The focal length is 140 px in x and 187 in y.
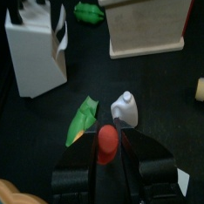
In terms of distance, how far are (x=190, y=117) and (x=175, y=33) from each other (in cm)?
13.2

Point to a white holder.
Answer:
(34, 49)

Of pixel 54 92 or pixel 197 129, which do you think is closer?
pixel 197 129

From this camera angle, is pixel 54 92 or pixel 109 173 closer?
pixel 109 173

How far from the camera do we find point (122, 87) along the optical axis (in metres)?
0.30

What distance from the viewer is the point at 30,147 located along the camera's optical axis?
31.1 centimetres

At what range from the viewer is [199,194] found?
206 mm

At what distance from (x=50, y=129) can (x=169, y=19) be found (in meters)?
0.30

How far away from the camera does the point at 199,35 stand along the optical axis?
0.984 feet

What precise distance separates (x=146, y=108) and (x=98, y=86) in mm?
115

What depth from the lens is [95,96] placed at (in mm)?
315

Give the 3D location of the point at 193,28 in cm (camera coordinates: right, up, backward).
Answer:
(21.0, 12.7, -31.0)

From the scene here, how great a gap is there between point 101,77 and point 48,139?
16.2 cm

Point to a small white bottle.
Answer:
(124, 108)

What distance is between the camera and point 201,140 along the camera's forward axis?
231mm

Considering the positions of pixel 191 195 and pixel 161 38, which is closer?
pixel 191 195

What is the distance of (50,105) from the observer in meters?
0.34

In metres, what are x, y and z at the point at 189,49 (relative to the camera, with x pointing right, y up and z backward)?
(0.192, 0.087, -0.295)

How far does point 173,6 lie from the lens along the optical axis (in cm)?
24.4
